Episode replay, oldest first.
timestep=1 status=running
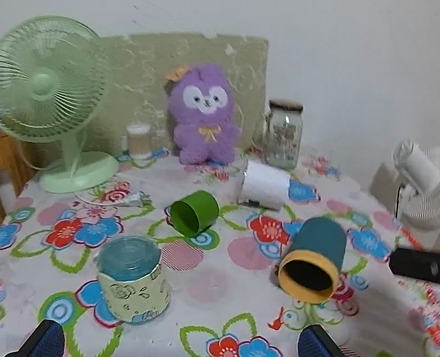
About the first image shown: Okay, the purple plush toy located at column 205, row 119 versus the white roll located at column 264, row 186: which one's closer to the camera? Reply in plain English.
The white roll is the nearer one.

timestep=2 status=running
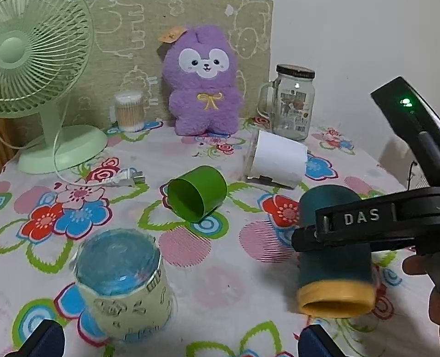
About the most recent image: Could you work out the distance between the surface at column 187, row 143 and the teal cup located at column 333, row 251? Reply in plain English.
The distance is about 0.353 m.

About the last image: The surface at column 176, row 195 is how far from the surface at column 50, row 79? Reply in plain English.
Around 0.240 m, point to point.

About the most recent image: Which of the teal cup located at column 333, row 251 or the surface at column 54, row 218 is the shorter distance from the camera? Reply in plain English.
That would be the teal cup located at column 333, row 251.

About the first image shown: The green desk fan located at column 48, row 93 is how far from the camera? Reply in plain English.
The green desk fan located at column 48, row 93 sits about 0.363 m away.

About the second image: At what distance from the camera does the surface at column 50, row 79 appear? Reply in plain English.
Roughly 0.320 m.

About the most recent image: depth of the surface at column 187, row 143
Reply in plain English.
It's 0.500 m away.

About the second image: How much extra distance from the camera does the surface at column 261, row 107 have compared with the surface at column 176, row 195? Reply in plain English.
The surface at column 261, row 107 sits 0.318 m further back.

